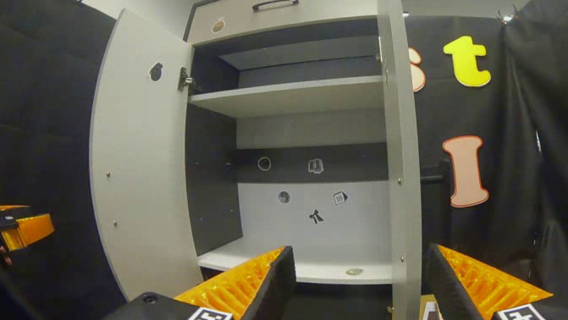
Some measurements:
The 3D distance between the spot at pixel [502, 124] and the dark handle @ [275, 3] comes to 962 mm.
From the viewpoint of this photo, the dark handle @ [275, 3] is 527 mm away.
The spot at pixel [239, 187] sits deeper in the scene than the spot at pixel [330, 61], by 110 mm.
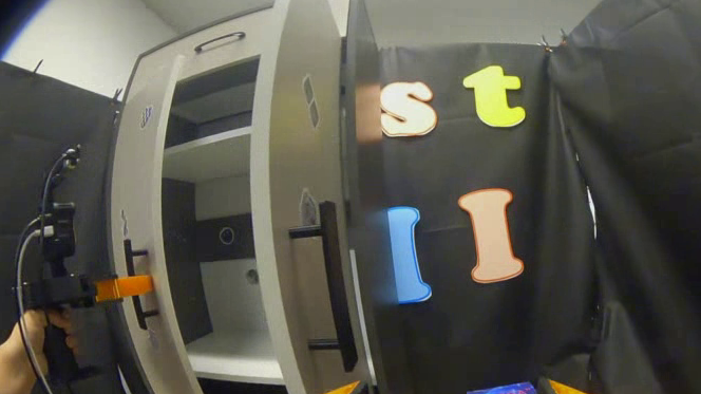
The 3D distance between the spot at pixel [377, 372] and the spot at pixel [611, 35] comes to 1024 mm.
From the viewpoint of this photo, the spot at pixel [402, 308] is 939 mm away.
The spot at pixel [393, 75] sits deeper in the scene than the spot at pixel [474, 379], by 254 mm.
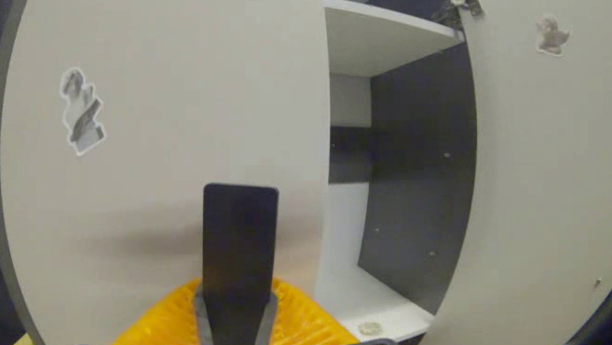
The 3D distance between the spot at pixel [333, 197] and the light shelf @ [379, 36] comes to 359 mm.
From the viewpoint of this photo, the spot at pixel [162, 222] is 204 mm away.
The spot at pixel [333, 197] sits deeper in the scene than the light shelf @ [379, 36], by 246 mm.
